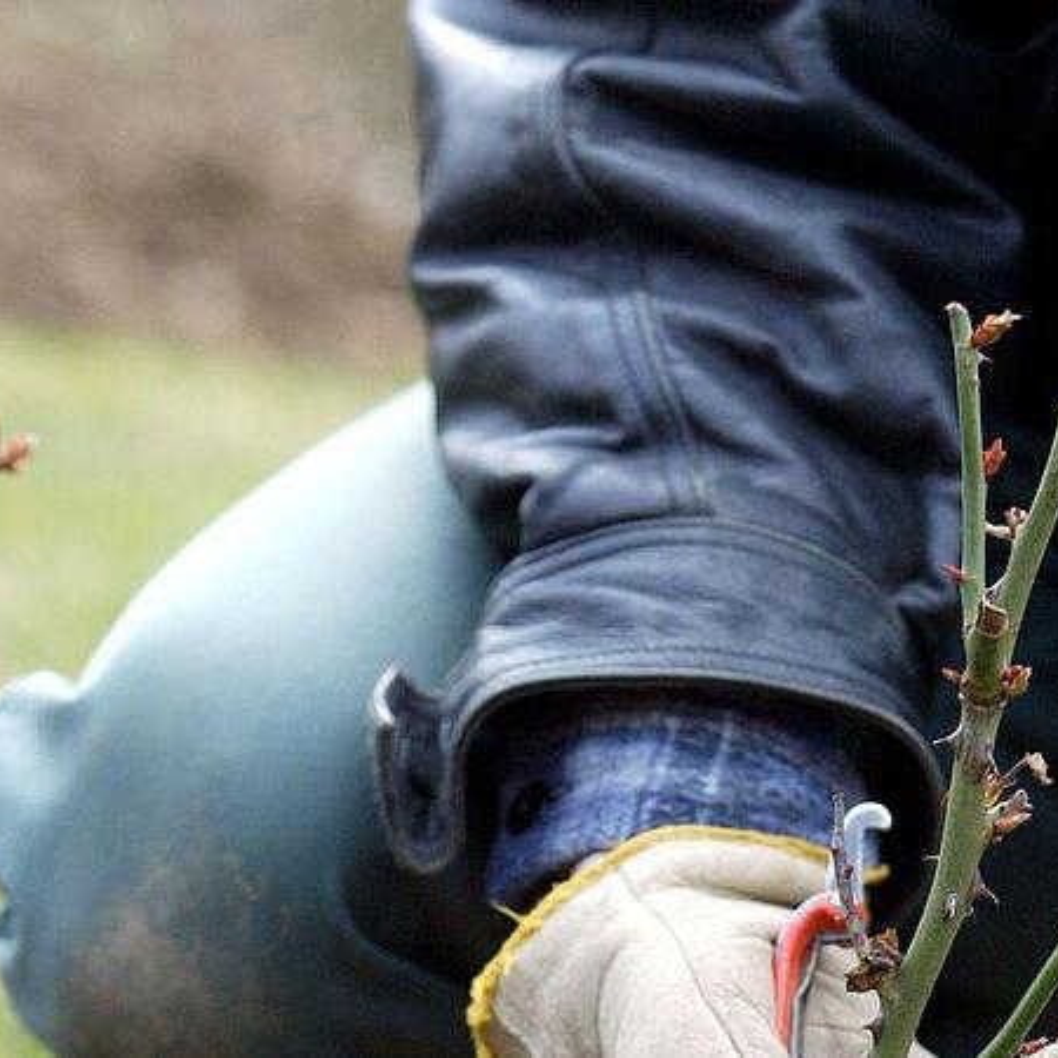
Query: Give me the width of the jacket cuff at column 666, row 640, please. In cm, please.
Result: 14.8 cm wide.
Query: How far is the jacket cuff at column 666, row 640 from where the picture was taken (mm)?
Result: About 1108 mm from the camera.
